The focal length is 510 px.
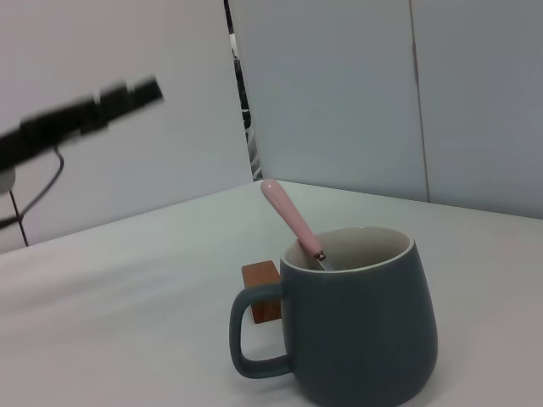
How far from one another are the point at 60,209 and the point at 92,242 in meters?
0.109

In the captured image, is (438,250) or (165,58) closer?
(438,250)

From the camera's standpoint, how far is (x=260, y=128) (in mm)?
987

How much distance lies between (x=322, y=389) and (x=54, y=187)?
66.4cm

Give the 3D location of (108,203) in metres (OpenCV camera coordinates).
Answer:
(-0.285, -0.001, 0.870)

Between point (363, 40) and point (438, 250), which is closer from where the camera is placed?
point (438, 250)

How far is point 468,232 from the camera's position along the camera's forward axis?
1.818ft

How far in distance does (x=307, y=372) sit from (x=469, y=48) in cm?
44.0

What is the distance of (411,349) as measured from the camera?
0.286 m

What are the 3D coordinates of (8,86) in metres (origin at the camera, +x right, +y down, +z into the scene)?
(-0.398, -0.175, 0.767)

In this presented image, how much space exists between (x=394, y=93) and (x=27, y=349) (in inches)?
20.58

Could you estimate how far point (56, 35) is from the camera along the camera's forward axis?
790mm

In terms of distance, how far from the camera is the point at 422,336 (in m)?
0.291

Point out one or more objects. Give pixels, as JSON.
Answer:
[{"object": "spoon", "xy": [290, 216]}]

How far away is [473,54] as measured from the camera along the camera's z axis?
1.903ft

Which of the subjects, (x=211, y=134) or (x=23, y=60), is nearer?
(x=23, y=60)

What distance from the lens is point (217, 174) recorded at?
96.5 cm

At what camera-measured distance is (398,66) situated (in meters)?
0.673
